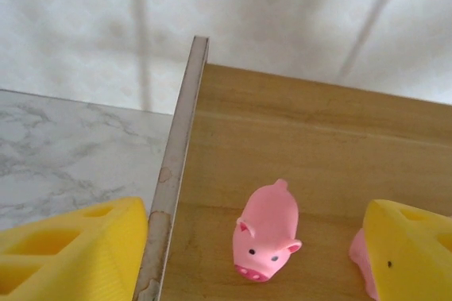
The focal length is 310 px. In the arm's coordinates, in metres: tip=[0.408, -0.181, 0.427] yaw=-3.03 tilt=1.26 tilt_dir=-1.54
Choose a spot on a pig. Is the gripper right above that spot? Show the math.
Pig: pixel (266, 231)
Spot straight below the gripper: (219, 284)
Gap right in the picture ≈ 0.017 m
Gap up in the picture ≈ 0.018 m
Picture right, in the arm's axes = (cos(yaw), sin(yaw)) = (cos(-3.03), sin(-3.03)) = (-0.994, -0.111)
Picture up, in the arm's axes = (-sin(yaw), cos(yaw)) = (0.111, -0.994)
Move = gap right × picture right + gap up × picture up = 0.017 × (-0.994, -0.111) + 0.018 × (0.111, -0.994) = (-0.015, -0.020) m
New position = tip + move = (0.408, -0.181) + (-0.015, -0.020) = (0.393, -0.201) m
Length of the move = √((-0.015)² + (-0.020)²) = 0.025 m
Lined up (within 0.02 m)? 0.025 ≥ 0.02, so no
